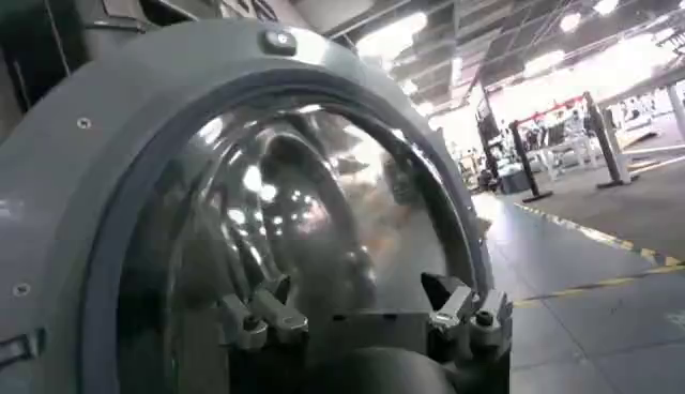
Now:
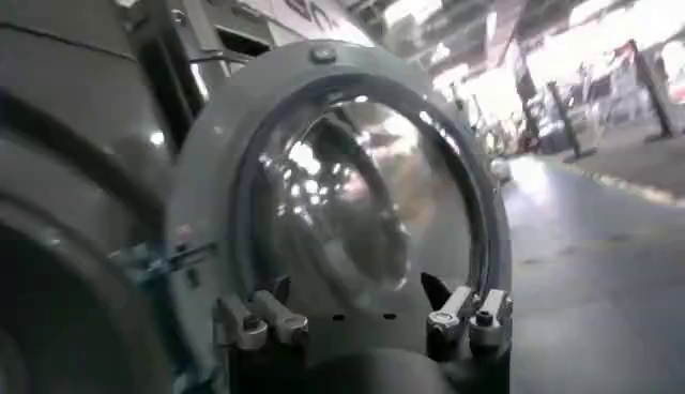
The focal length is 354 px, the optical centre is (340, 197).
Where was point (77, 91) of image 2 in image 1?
out of view
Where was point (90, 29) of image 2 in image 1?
out of view
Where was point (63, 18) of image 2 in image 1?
out of view
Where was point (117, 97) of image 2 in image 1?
out of view
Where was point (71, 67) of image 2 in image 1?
out of view
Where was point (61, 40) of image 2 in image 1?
out of view
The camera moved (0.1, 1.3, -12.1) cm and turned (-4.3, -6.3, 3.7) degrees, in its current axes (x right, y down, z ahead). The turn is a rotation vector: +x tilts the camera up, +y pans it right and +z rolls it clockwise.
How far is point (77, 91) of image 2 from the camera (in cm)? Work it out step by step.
Same point in image 1: out of view, so can't triangulate
Estimated depth ≈ 35.6 cm
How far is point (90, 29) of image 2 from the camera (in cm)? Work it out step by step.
Same point in image 1: out of view, so can't triangulate
Estimated depth ≈ 39.6 cm
